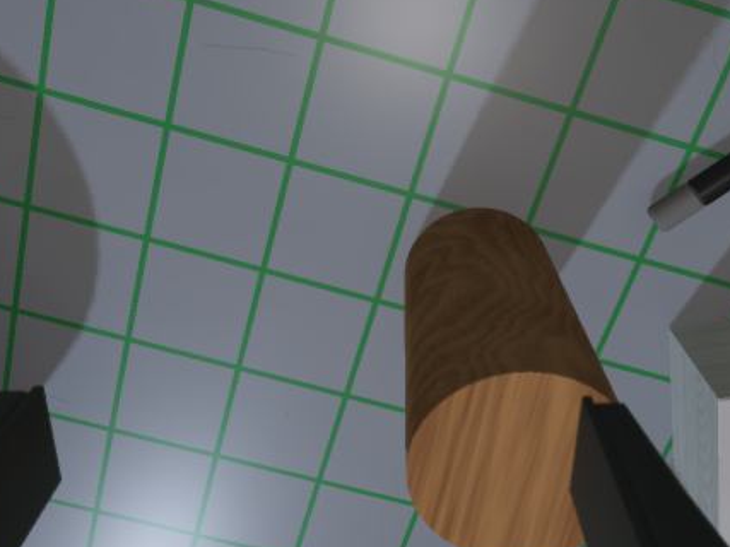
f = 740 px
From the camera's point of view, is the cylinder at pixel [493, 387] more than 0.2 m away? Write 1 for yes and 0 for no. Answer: 0
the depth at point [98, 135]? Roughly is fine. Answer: 0.20 m.
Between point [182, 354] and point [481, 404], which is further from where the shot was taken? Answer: Point [182, 354].
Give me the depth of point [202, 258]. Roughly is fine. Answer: 0.21 m.
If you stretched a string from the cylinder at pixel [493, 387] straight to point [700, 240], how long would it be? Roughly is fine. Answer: 0.11 m.
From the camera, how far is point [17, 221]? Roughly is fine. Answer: 0.21 m.
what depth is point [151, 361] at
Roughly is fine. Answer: 0.23 m.
